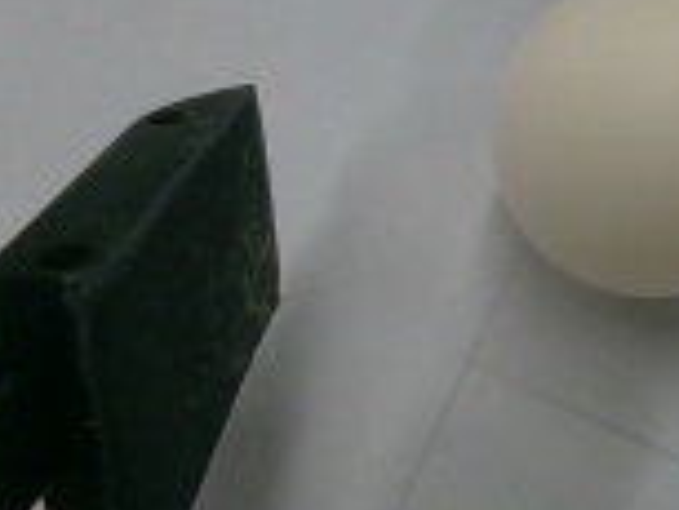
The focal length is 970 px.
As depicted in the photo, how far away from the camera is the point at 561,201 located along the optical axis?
107mm

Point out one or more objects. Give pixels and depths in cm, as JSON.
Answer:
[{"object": "small cream ball", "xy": [659, 130], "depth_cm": 9.7}]

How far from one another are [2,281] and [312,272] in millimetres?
56

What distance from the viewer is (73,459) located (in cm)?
7.6

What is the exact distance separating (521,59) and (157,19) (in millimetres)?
58

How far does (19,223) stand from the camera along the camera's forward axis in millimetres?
127

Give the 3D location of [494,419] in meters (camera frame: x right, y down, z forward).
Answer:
(0.019, 0.020, 0.118)

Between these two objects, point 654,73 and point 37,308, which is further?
point 654,73

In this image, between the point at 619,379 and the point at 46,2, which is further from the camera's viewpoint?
the point at 46,2

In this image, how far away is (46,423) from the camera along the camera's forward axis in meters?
0.076

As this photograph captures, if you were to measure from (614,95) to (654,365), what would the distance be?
4.2 centimetres

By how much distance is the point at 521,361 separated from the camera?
0.122 m

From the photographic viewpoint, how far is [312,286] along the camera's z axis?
126 millimetres

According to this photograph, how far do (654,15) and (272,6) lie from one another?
0.209ft

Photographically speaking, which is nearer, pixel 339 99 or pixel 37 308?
pixel 37 308

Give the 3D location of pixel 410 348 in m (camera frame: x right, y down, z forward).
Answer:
(0.009, 0.012, 0.122)

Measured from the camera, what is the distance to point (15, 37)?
0.459 ft

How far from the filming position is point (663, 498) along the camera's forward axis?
0.114m
